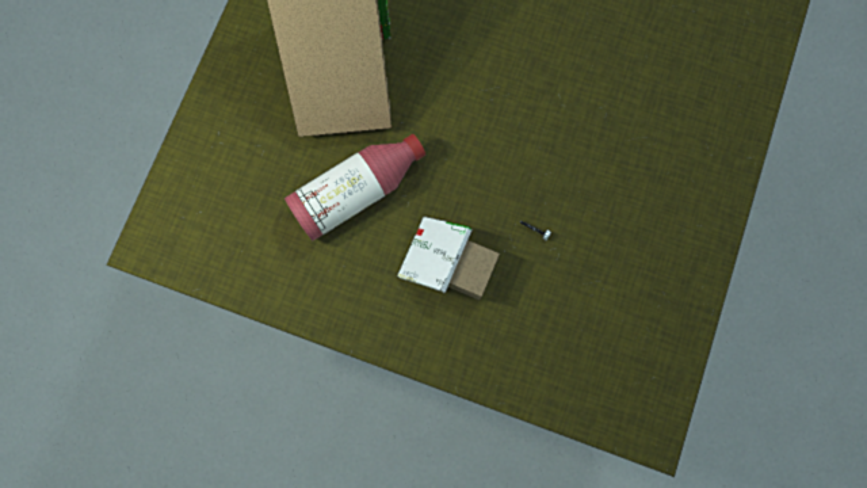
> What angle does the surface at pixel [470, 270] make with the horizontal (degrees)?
0°.
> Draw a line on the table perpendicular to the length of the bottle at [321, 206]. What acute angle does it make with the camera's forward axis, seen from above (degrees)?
33°.
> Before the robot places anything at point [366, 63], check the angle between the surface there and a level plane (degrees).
52°.
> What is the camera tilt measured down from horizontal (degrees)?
79°.
